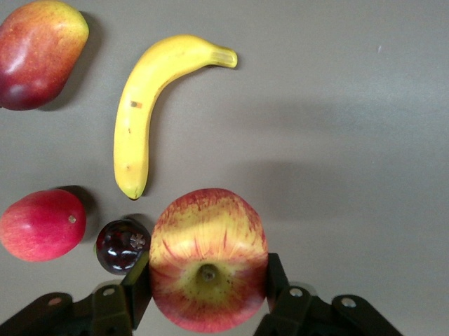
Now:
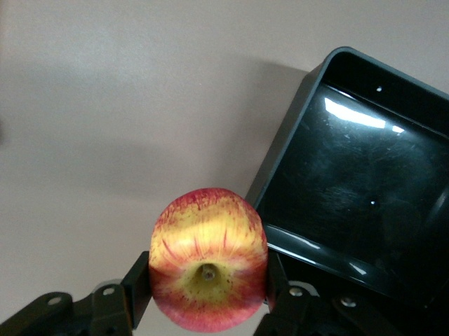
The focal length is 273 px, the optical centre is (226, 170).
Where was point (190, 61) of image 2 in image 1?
[362, 141]
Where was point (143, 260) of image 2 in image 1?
on the gripper
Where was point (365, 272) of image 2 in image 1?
out of view
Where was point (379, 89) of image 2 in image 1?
out of view
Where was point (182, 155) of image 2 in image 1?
[355, 232]
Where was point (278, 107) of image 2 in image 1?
out of view
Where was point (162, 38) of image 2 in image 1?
[333, 125]
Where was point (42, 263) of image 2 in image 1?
out of view
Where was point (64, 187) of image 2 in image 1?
hidden
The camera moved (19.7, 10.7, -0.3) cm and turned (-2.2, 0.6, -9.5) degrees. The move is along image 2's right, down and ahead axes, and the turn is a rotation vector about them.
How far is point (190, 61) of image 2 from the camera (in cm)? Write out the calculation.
Same point in image 1: (362, 141)
Lens distortion: small
With the camera's turn undone = (362, 141) rotated by (2.2, -0.6, 9.5) degrees = (363, 153)
Disparity in x = 363 - 190 = 173 px
Pixels from centre = 363 - 226 = 137 px
Depth = (focal length * move right - pixels from centre * move ahead) / disparity = (273 * 19.7 - 137 * (-0.3)) / 173 = (5378.1 - (-41.1)) / 173 = 5419.2 / 173 = 31.3 cm
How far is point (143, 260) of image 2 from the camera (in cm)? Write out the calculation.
Same point in image 1: it moves with the camera, so can't triangulate
Depth ≈ 14.5 cm
